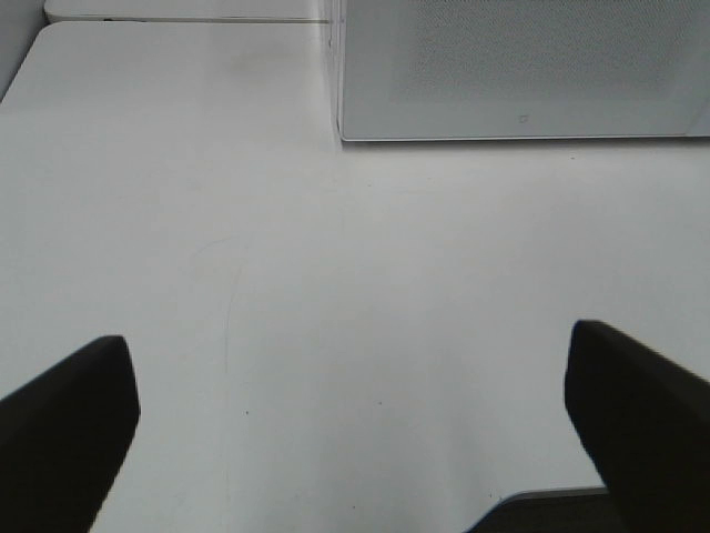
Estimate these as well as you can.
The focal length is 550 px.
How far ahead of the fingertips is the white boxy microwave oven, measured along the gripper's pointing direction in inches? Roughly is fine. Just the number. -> 15
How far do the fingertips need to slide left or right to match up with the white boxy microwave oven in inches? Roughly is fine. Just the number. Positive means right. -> 3
